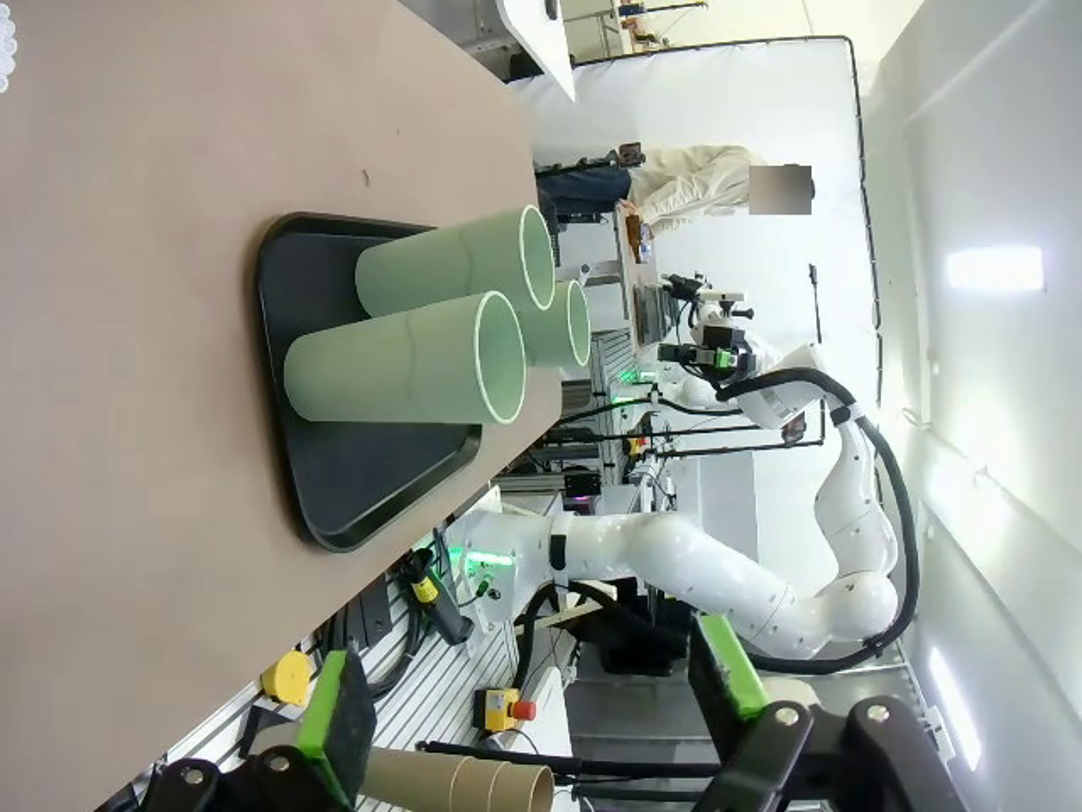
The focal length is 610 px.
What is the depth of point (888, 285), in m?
3.450
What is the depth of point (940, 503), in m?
3.361
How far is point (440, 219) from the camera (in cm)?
64.3
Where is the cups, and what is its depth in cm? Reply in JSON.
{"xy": [406, 364], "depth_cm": 36.9}
